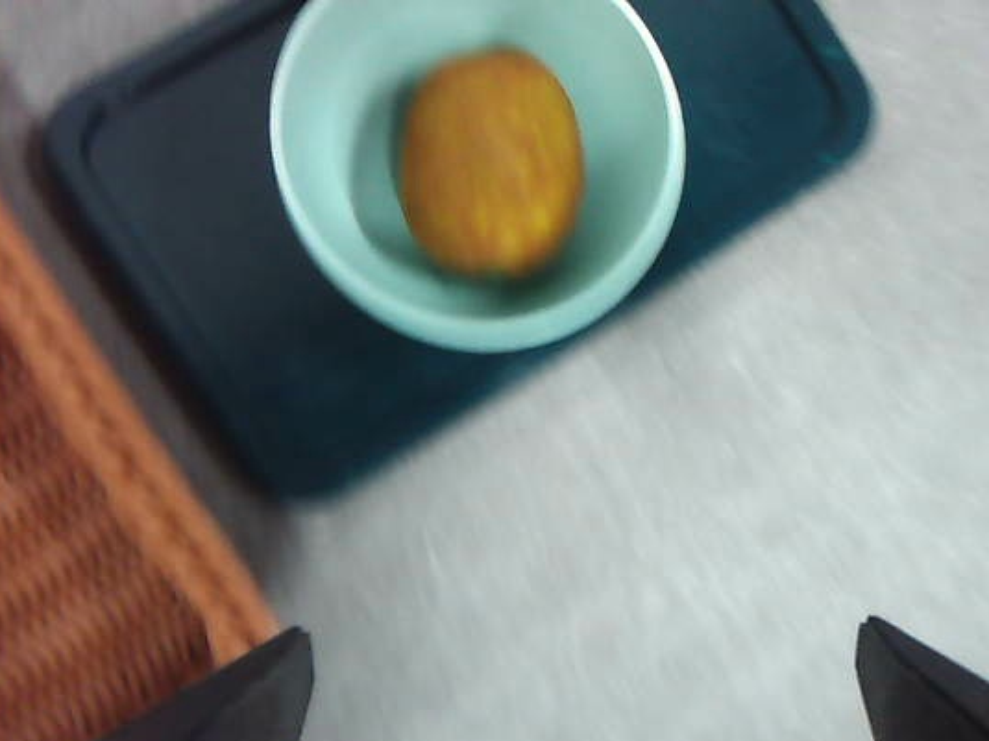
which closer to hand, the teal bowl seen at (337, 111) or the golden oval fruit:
golden oval fruit
